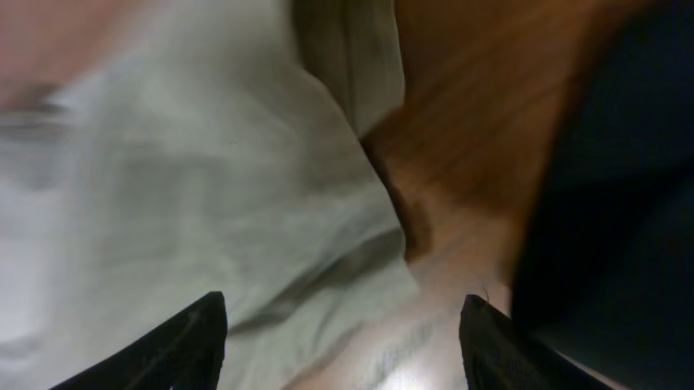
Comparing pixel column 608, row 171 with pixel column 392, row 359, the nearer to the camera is pixel column 608, row 171.
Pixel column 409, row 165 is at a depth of 13.6 centimeters.
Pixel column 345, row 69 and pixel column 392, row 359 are 12.0 centimeters apart.
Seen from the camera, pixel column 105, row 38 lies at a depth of 18.1 centimeters.
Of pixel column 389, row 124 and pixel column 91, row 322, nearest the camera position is pixel column 389, row 124.
